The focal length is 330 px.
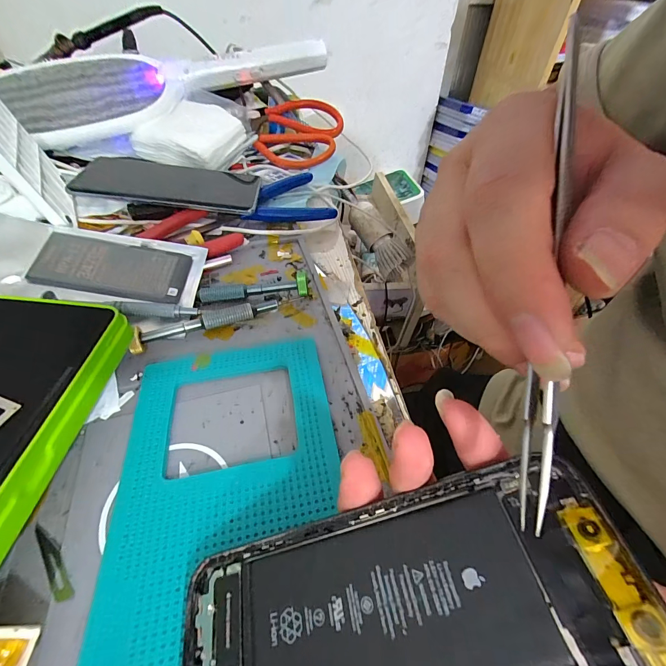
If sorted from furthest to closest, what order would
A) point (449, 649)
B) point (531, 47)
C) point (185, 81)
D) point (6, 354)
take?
1. point (531, 47)
2. point (185, 81)
3. point (6, 354)
4. point (449, 649)

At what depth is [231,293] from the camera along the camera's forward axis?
0.25 metres

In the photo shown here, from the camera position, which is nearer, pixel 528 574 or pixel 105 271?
pixel 528 574

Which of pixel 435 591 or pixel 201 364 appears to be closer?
pixel 435 591

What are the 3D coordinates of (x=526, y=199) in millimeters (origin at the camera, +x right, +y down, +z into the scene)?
(51, -35, 87)

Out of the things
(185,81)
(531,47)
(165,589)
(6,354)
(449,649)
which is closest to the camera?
(449,649)

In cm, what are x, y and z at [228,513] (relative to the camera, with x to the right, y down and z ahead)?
(-5.0, 8.5, 15.7)

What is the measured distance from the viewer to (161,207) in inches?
11.80

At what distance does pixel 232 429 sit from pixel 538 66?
2.976 ft

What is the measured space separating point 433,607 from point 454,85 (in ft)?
3.78

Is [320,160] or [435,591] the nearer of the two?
[435,591]

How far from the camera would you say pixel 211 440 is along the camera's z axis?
0.607ft

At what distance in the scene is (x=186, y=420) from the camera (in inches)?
7.60

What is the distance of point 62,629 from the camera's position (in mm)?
133

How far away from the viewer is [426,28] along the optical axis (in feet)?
2.41

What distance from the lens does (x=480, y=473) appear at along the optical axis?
0.368 ft

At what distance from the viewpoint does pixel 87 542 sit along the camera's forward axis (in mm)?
153

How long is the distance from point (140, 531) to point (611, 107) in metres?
0.39

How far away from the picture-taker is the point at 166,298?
244mm

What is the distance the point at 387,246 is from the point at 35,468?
14.02 inches

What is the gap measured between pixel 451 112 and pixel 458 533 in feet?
3.09

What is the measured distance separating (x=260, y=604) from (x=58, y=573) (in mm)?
98

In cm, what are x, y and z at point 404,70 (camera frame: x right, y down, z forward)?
(17.5, -63.8, 80.5)
